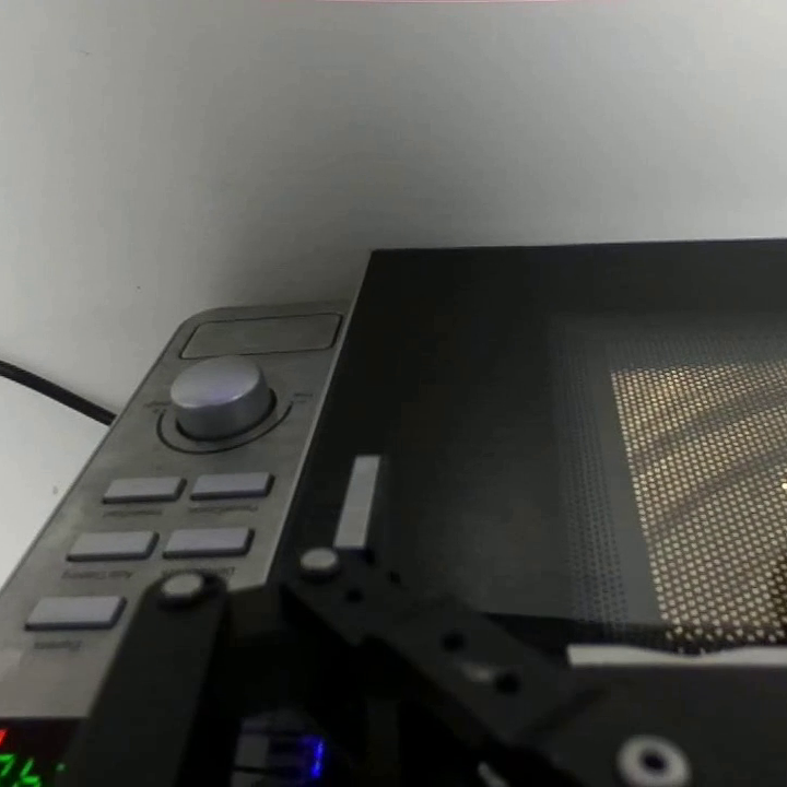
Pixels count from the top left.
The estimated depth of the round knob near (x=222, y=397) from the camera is 23.7 cm.
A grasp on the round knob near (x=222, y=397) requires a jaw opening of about 2.9 cm.
